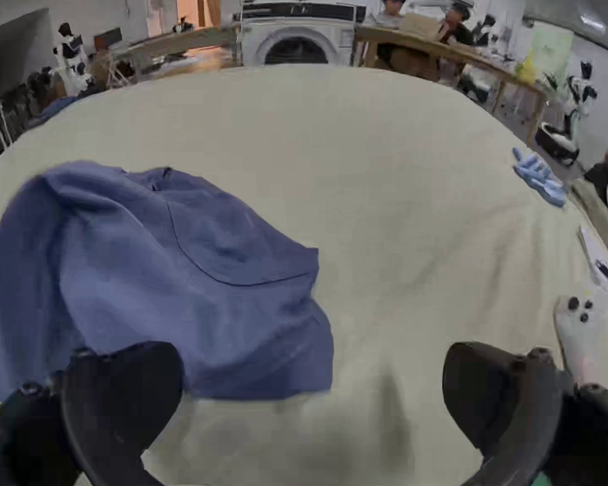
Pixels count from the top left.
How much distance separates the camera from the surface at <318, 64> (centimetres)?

That's 69.7 centimetres.

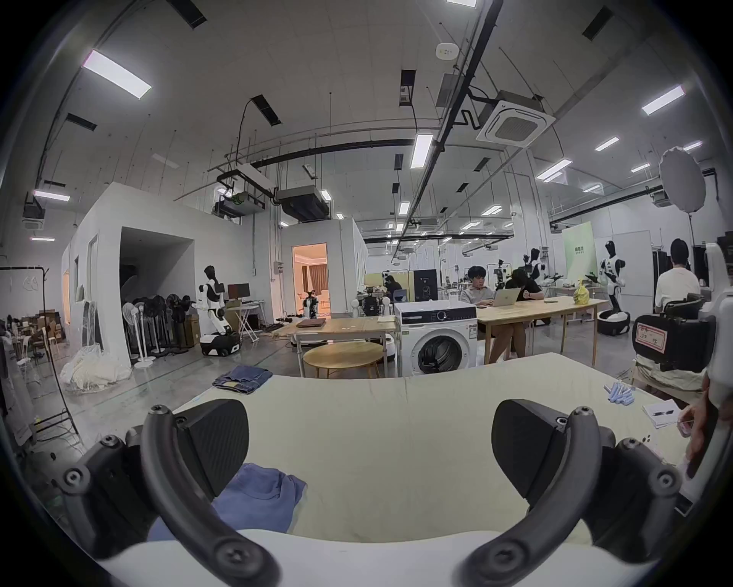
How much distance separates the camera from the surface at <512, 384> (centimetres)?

That's 79.0 centimetres.

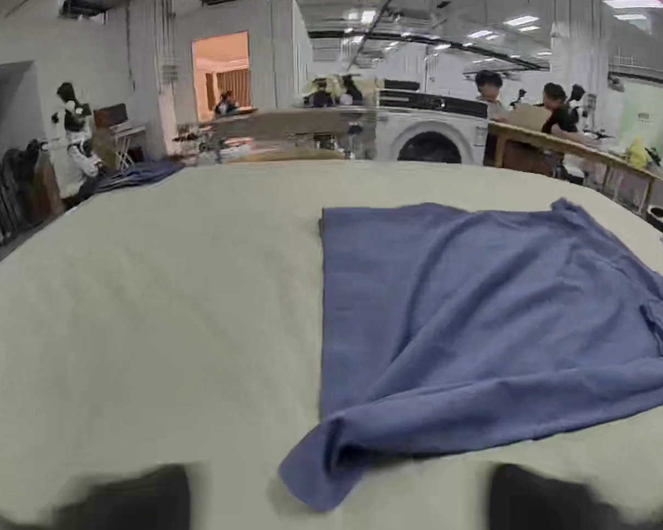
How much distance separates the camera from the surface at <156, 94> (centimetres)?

That's 465.9 centimetres.

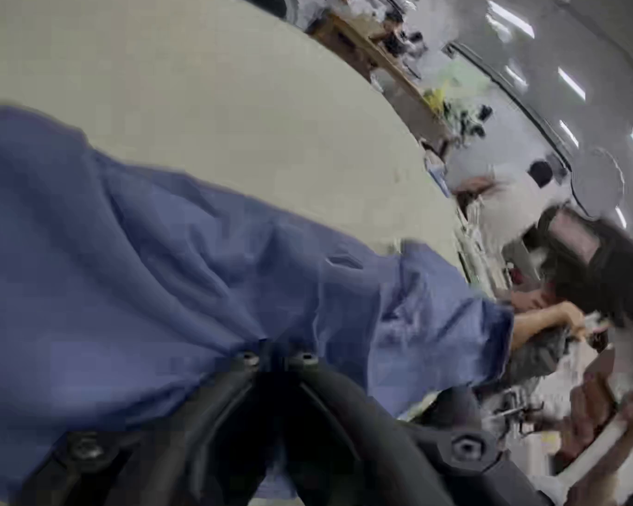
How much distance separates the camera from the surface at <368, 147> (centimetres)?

That's 42.1 centimetres.

